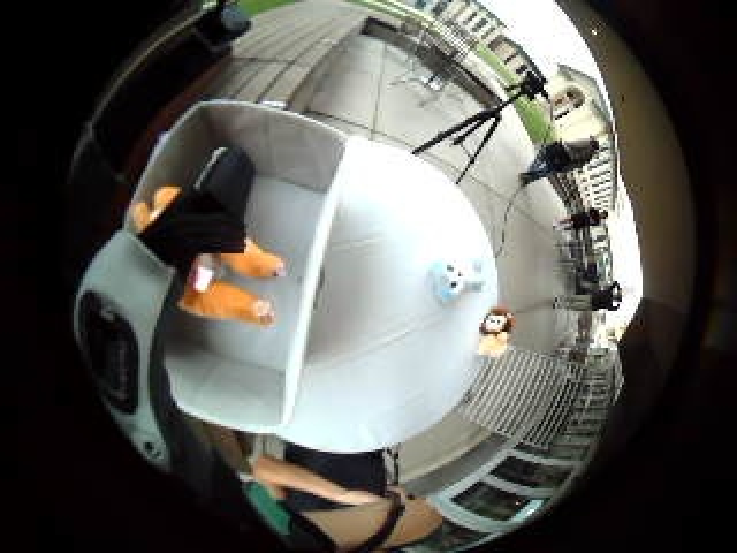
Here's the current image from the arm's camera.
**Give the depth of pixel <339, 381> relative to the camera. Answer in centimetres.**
29.2 cm.

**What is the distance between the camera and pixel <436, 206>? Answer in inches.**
15.6 in.

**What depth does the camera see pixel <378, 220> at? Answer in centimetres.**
34.2 cm.

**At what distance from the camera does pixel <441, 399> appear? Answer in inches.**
15.0 in.

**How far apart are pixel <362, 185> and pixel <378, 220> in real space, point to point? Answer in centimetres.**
7.9 cm.

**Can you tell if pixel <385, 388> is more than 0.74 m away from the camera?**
Nope.

